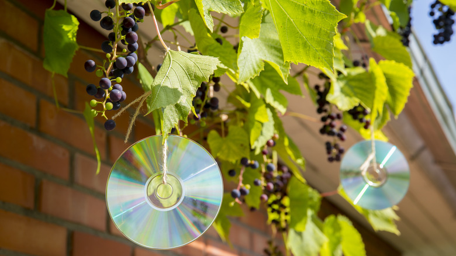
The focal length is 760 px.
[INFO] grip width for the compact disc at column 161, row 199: 119 millimeters
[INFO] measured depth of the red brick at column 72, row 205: 1044 millimeters
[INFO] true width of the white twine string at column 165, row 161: 3 millimeters
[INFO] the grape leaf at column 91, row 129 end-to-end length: 86 millimeters
